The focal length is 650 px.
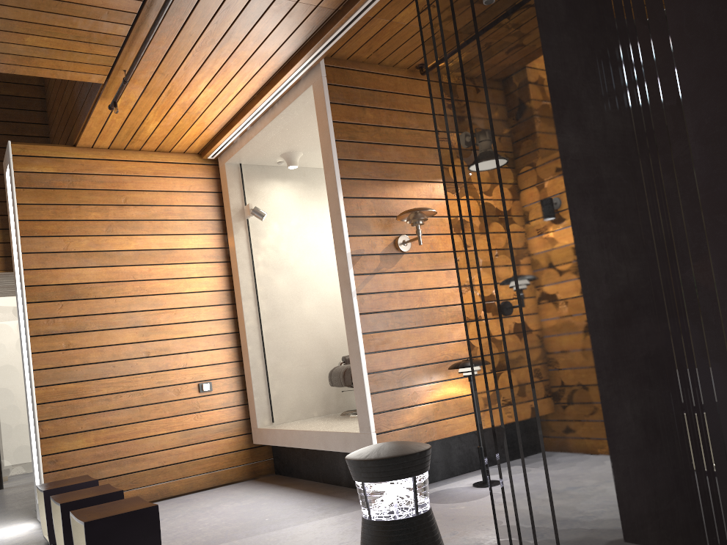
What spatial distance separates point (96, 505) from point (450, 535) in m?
1.85

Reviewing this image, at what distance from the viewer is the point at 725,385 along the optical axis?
2181mm

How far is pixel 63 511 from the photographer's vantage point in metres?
3.56

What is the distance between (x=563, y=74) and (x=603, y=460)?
3.74 ft

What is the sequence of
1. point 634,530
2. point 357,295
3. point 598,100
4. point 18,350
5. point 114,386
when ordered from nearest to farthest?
point 634,530 → point 598,100 → point 357,295 → point 114,386 → point 18,350

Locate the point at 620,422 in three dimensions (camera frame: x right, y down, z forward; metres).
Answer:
(0.74, 0.43, 1.86)

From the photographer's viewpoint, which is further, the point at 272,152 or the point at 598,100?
the point at 272,152

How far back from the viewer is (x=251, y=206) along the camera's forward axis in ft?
19.7

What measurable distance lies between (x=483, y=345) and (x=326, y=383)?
14.8 ft

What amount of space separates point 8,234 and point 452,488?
477 centimetres

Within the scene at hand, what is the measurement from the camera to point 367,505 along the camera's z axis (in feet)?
6.27

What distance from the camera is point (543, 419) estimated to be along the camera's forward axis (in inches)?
66.6

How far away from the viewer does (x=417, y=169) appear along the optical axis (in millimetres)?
4859

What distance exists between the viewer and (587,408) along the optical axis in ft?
5.88

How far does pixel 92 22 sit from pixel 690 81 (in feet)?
10.3

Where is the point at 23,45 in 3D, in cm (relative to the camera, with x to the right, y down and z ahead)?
(-201, -134, 391)

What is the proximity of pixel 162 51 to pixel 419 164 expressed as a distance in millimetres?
1929

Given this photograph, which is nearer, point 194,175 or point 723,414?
point 723,414

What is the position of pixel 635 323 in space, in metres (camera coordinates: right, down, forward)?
(0.83, 0.15, 1.97)

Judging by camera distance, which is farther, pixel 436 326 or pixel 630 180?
pixel 436 326

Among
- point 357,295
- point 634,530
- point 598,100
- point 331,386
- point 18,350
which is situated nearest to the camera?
point 634,530

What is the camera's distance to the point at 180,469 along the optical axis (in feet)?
18.1

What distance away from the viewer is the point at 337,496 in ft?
15.2
